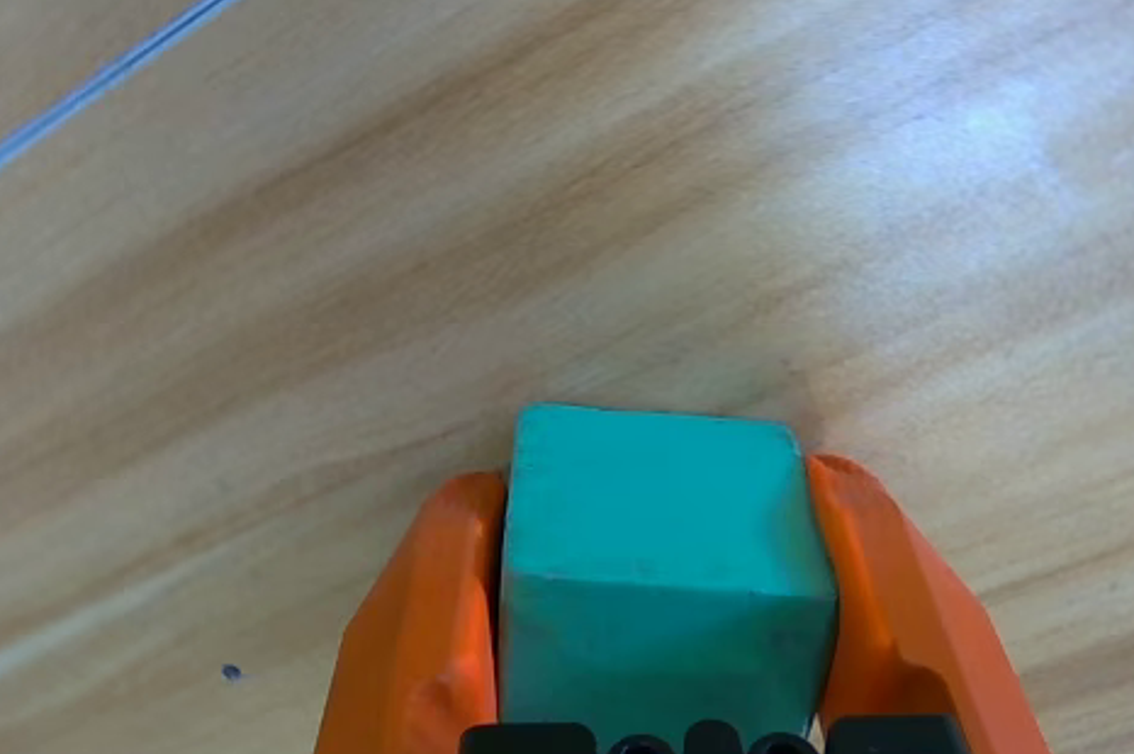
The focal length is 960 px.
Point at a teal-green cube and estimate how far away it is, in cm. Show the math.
Position in the image: (665, 580)
Edges: (501, 571), (836, 597)
Size in the image = sqrt((836 - 501)^2 + (597 - 571)^2) = 336 px
Physical size ≈ 3.9 cm
Distance from the camera = focal length * physical size / size in the image = 960 * 3.9 / 336 = 11.1 cm
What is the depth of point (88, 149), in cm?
12.9
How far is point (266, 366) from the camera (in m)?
0.144
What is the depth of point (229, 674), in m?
0.177
